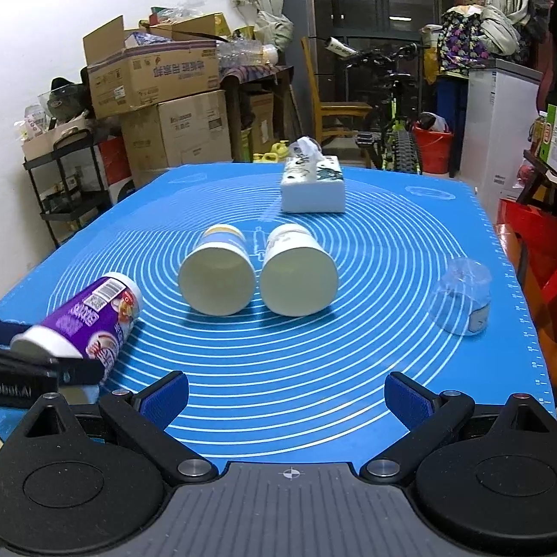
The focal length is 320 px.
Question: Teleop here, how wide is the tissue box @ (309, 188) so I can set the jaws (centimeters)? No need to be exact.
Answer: 9

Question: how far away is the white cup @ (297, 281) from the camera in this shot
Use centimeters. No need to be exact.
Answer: 27

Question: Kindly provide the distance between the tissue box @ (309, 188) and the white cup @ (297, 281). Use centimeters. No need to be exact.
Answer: 21

